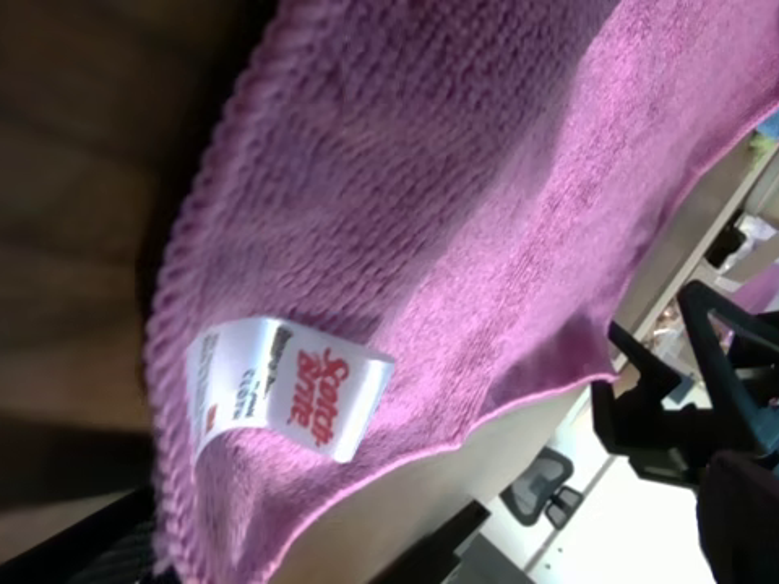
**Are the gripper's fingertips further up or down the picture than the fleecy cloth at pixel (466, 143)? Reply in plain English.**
The gripper's fingertips are further down in the picture.

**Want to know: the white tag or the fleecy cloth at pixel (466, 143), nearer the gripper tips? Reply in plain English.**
Looks like the white tag.

